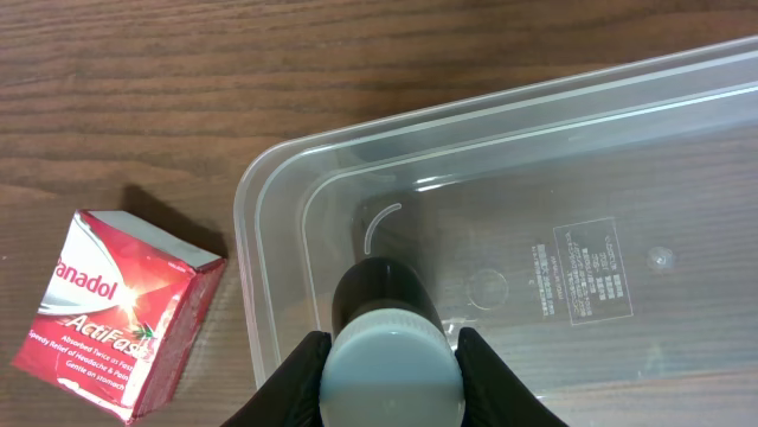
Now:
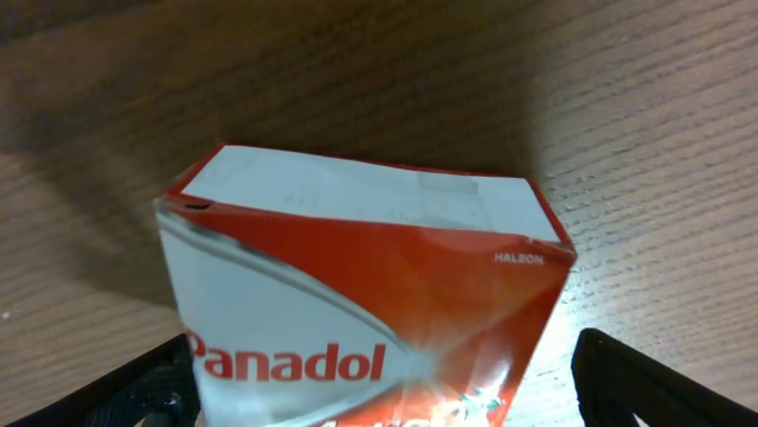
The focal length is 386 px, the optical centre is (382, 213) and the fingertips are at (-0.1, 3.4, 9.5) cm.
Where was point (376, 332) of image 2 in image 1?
[117, 277]
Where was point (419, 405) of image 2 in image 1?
[121, 321]
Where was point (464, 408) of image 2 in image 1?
[138, 332]
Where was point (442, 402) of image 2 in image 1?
[130, 324]
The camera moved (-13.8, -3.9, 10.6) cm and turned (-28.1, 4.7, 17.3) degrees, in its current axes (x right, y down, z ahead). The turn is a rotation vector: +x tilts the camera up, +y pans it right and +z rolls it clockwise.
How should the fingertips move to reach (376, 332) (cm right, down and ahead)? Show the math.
In image 1: (117, 277)
Lens distortion: small
With the camera's turn undone = (117, 277) rotated by (28.1, -4.7, -17.3) degrees = (75, 171)
Parallax in x = 75 - 376 = -301 px
Pixels from centre = 75 - 382 = -307 px
Depth = (focal length * move right - pixels from centre * move ahead) / parallax = (386 * (-13.8) - (-307) * 10.6) / (-301) = (-5326.8 - (-3254.2)) / (-301) = -2072.6 / (-301) = 6.9 cm
Right of the camera = (x - centre x) * depth / focal length = (376 - 382) * 6.9 / 386 = -0.1 cm
Down from the camera = (y - centre y) * depth / focal length = (332 - 213) * 6.9 / 386 = 2.1 cm
From the fingertips = (right, down, depth) - fingertips = (-0.1, 2.1, 6.9) - (-0.1, 3.4, 9.5) = (0.0, -1.3, -2.6) cm
Between the fingers? no
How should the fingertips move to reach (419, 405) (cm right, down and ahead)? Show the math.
In image 1: (121, 321)
Lens distortion: small
With the camera's turn undone = (121, 321) rotated by (28.1, -4.7, -17.3) degrees = (107, 209)
Parallax in x = 107 - 419 = -312 px
Pixels from centre = 107 - 382 = -275 px
Depth = (focal length * move right - pixels from centre * move ahead) / parallax = (386 * (-13.8) - (-275) * 10.6) / (-312) = (-5326.8 - (-2915)) / (-312) = -2411.8 / (-312) = 7.7 cm
Right of the camera = (x - centre x) * depth / focal length = (419 - 382) * 7.7 / 386 = 0.7 cm
Down from the camera = (y - centre y) * depth / focal length = (405 - 213) * 7.7 / 386 = 3.8 cm
From the fingertips = (right, down, depth) - fingertips = (0.7, 3.8, 7.7) - (-0.1, 3.4, 9.5) = (0.8, 0.4, -1.8) cm
Between the fingers? yes
